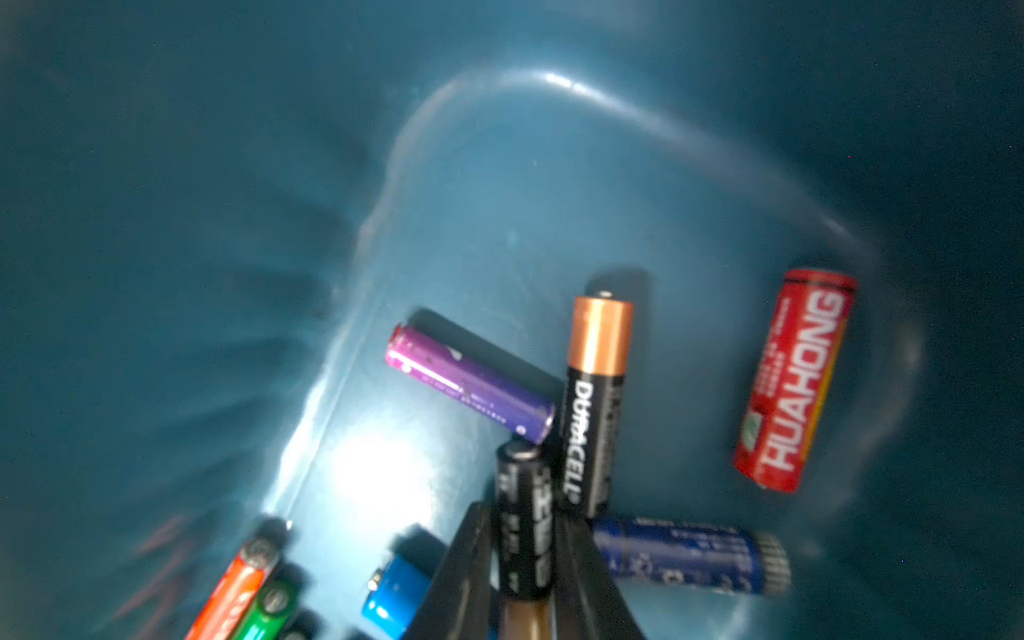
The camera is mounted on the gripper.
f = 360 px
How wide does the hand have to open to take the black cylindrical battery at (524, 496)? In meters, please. Around 0.013 metres across.
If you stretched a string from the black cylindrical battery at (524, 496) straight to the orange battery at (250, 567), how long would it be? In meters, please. I get 0.076 metres.
